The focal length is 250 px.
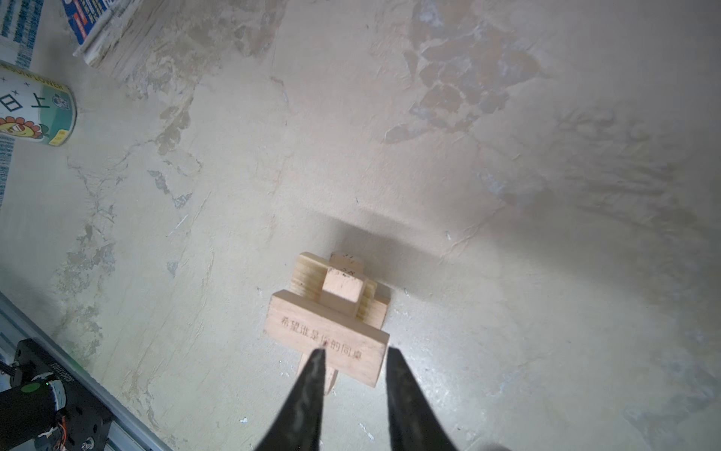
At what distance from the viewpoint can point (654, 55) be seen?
16.0 cm

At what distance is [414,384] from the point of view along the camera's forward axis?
7.6cm

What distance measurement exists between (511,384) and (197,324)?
0.967 feet

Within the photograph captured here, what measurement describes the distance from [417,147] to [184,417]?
0.353 m

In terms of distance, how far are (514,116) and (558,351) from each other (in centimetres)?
15.6

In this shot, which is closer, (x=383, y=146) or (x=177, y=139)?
(x=383, y=146)

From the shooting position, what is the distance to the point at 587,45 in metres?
0.170

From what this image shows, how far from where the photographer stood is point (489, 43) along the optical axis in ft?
0.618

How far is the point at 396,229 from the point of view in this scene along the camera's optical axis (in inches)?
8.17

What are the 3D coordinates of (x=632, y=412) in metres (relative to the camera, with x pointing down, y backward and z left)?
(0.113, -0.161, -0.175)

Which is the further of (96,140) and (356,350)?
(96,140)

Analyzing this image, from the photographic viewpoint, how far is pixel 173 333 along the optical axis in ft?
0.922

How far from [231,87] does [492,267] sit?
289 mm

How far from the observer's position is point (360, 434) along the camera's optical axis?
214 millimetres

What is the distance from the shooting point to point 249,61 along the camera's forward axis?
255mm

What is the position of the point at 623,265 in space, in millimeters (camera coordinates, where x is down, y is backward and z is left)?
(26, -163, -172)

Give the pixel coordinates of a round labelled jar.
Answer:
[35,109]

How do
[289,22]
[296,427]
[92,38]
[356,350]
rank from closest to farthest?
1. [296,427]
2. [356,350]
3. [289,22]
4. [92,38]
